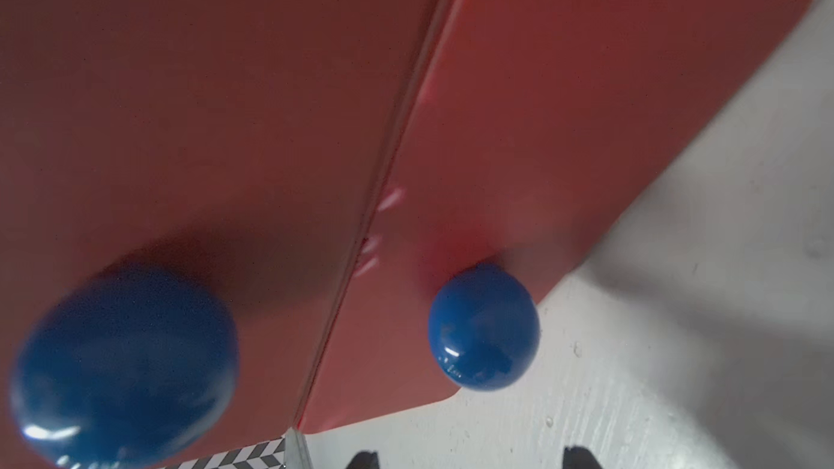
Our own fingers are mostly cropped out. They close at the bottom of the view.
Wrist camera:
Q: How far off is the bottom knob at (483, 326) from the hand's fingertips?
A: 3.0cm
